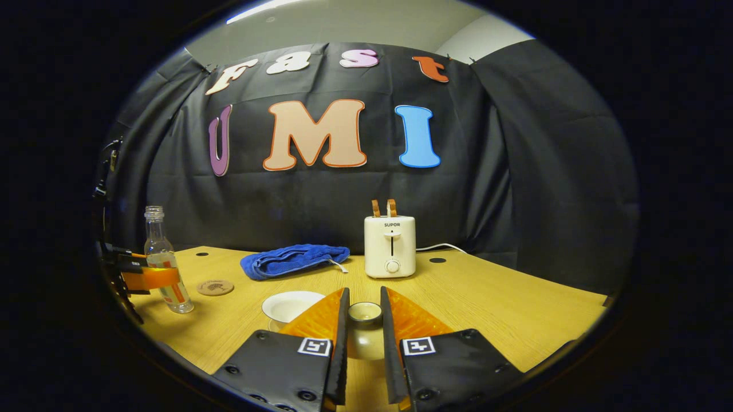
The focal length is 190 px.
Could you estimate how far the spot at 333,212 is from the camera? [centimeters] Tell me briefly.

It's roughly 64.9 cm from the lens.

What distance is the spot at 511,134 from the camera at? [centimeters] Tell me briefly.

The spot at 511,134 sits about 55.5 cm away.

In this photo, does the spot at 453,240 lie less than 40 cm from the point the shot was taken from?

Nope.

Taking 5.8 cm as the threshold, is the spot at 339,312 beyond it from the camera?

Yep.

